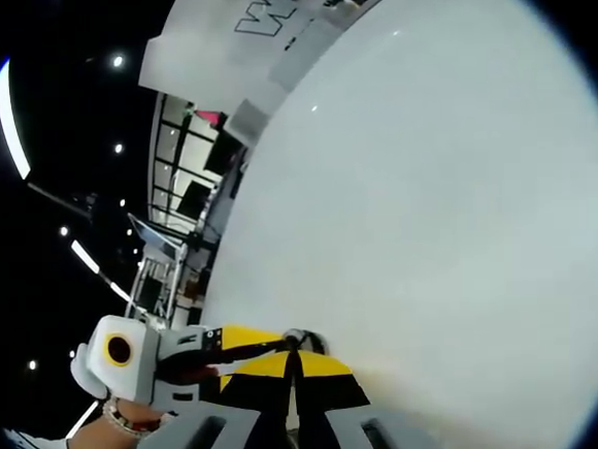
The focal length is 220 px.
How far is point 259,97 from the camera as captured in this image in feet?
6.41

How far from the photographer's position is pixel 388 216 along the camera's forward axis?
134 mm

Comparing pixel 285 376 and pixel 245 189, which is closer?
pixel 285 376

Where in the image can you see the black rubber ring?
(307, 339)

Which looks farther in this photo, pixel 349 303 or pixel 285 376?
pixel 349 303

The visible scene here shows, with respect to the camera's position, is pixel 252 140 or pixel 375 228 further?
pixel 252 140

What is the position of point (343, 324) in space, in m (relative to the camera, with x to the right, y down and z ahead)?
(0.029, 0.063, 0.126)

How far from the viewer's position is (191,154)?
3424 millimetres

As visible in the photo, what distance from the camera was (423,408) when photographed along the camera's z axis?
5.8 cm

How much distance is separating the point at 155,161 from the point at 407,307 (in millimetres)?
4573

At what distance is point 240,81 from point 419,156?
2310 mm

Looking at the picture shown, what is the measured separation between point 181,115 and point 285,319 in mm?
3656

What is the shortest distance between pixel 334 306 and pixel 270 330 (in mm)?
92

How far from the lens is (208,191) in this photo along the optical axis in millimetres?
2760

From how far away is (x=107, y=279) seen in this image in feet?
10.42

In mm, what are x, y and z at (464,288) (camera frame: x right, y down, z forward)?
(74, 26, 73)

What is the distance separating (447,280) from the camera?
82 mm

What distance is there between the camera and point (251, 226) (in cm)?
42.2
